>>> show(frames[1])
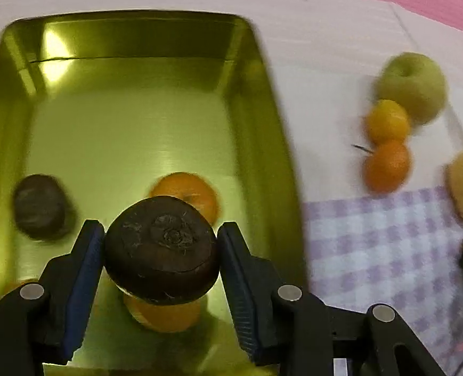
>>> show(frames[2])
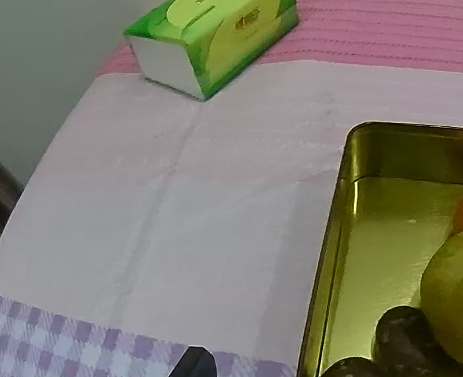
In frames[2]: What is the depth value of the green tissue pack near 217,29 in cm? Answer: about 31.3 cm
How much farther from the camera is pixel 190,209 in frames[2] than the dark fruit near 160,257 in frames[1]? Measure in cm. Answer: 17.7 cm
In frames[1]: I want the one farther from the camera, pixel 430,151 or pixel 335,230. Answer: pixel 430,151
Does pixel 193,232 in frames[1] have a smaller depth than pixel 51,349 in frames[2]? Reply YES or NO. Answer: YES
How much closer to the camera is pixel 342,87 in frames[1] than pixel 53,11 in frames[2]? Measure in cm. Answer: 27.2 cm
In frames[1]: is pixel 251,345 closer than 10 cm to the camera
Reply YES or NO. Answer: YES
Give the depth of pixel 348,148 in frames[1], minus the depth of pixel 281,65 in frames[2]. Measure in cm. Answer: -9.5 cm
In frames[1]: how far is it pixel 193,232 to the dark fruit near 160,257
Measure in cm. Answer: about 1.4 cm
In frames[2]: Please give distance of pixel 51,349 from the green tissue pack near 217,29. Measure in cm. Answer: about 26.2 cm
